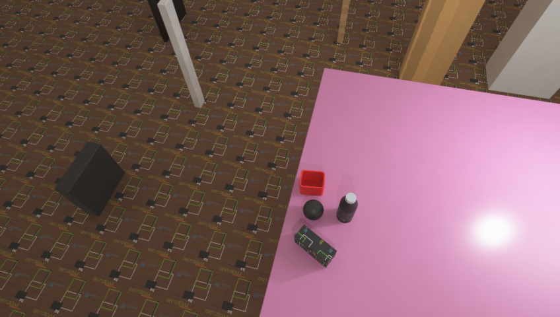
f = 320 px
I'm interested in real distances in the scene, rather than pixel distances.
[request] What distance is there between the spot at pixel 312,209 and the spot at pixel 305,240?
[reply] ~0.103m
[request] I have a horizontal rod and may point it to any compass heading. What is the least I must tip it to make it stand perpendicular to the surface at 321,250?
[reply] ~89 degrees
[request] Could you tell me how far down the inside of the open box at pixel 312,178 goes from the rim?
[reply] ~0.053m
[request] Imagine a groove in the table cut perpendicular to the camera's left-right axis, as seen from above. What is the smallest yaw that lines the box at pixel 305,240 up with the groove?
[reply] ~46 degrees
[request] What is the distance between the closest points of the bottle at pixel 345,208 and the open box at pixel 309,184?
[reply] ~0.074m
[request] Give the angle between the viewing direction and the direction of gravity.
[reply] ~32 degrees
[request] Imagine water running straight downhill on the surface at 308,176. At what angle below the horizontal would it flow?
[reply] ~88 degrees
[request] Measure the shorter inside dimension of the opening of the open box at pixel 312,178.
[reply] ~0.057m
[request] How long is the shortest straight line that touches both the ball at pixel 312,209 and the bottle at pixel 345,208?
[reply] ~0.044m
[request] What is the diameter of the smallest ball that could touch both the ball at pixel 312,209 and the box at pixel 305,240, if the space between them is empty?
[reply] ~0.035m
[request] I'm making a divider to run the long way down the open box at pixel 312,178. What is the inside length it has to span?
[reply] ~0.073m
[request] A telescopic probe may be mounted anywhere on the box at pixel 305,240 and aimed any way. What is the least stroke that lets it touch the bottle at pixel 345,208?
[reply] ~0.103m
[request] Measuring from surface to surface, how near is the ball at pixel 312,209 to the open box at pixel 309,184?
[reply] ~0.034m
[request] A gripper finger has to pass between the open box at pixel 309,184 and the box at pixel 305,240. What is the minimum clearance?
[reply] ~0.130m
